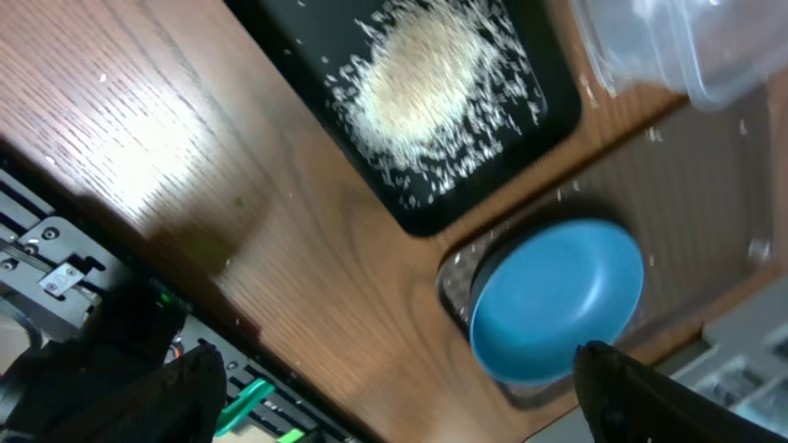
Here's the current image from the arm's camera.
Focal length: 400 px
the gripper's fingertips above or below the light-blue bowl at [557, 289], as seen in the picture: Below.
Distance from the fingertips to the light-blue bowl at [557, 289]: 16.5 inches.
